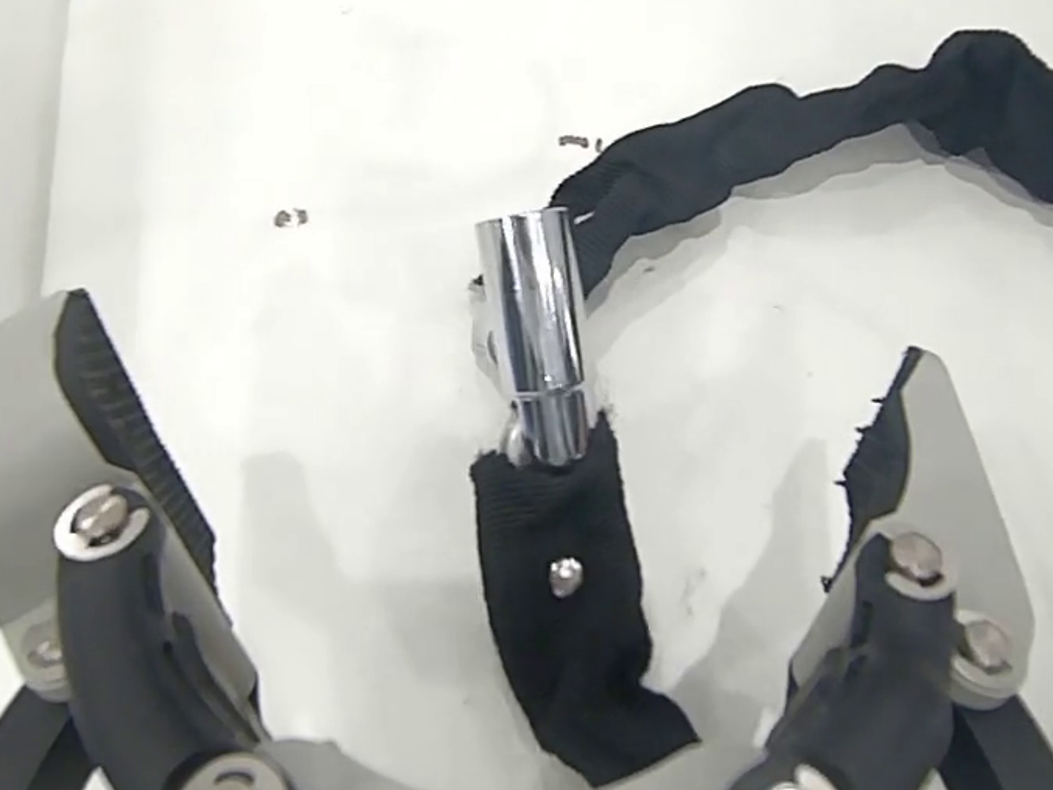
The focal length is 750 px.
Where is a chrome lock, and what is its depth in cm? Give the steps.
Pixel: (534, 333)
Edges: (521, 213), (552, 467)
Apparent size = √((552 − 521)² + (467 − 213)²) = 256 px
Real size ≈ 4.7 cm
Distance = focal length × real size / apparent size = 750 × 4.7 / 256 = 13.8 cm
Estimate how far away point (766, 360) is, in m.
0.165
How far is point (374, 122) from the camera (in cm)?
20.8
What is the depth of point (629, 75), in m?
0.205
